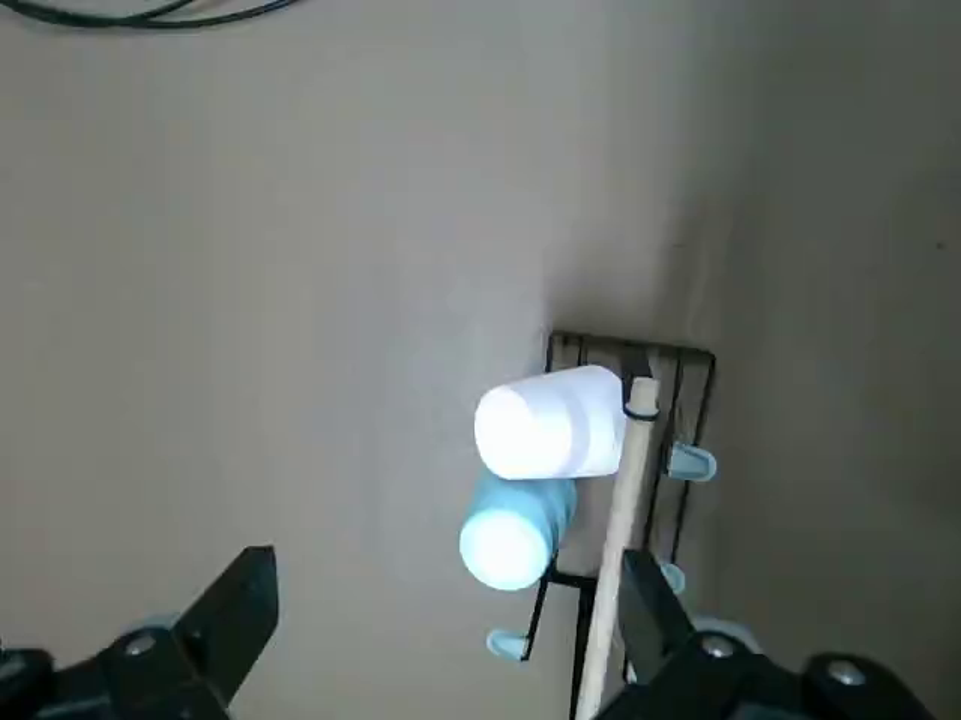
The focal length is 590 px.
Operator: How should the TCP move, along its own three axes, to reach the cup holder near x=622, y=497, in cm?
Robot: The TCP reaches the cup holder near x=622, y=497 after a tool-frame translation of 8.3 centimeters to the right, 4.2 centimeters down and 16.6 centimeters forward.
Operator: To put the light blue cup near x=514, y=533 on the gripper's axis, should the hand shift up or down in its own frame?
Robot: For pointing at the light blue cup near x=514, y=533, the required vertical shift in the end effector's frame is down.
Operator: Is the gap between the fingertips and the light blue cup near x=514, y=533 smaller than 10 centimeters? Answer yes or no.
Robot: no
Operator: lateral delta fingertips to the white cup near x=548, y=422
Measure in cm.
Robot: About 4.4 centimeters to the right.
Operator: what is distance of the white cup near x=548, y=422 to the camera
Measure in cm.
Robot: Depth: 34.8 centimeters.
